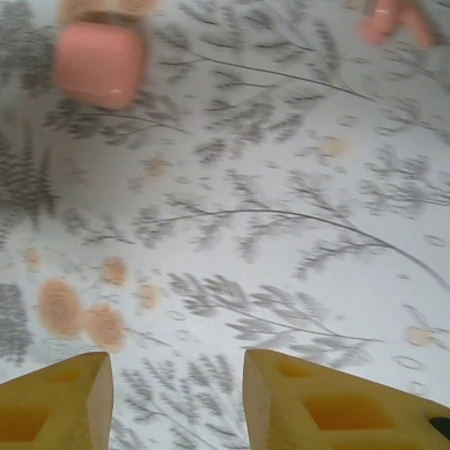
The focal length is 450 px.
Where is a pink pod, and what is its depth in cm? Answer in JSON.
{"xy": [101, 57], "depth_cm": 24.6}
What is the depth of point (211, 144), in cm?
23.7
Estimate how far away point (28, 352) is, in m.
0.33
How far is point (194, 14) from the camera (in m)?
0.24
